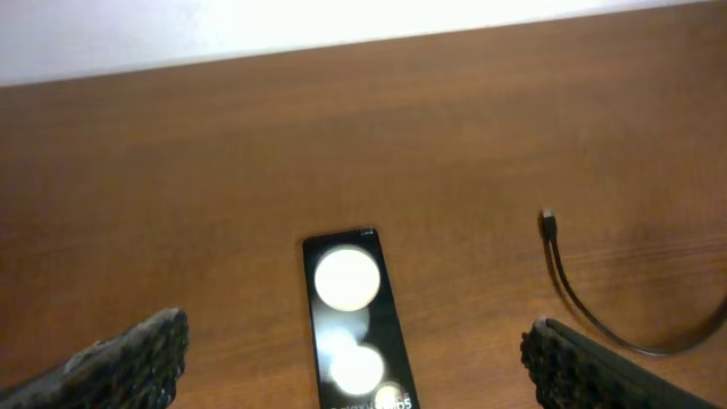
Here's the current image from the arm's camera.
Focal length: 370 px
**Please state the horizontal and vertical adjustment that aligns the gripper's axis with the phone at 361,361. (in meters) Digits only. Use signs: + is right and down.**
[-0.001, 0.164]

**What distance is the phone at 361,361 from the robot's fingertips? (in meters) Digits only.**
0.211

